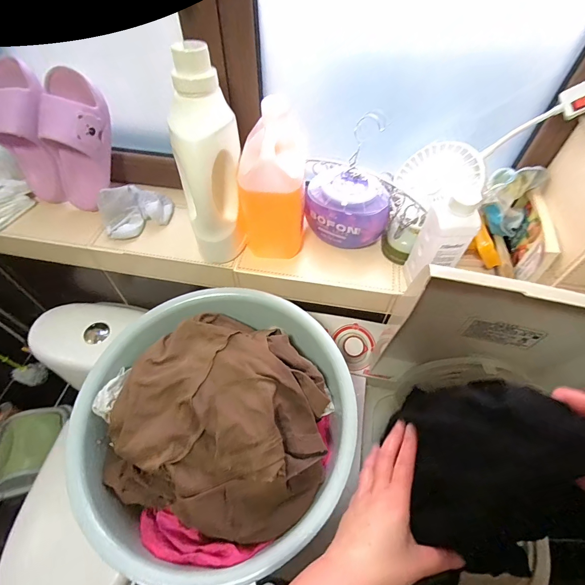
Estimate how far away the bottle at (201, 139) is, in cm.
55.3
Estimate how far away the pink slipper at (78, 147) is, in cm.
66.4
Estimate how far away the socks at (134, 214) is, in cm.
70.2
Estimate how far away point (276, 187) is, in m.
0.552
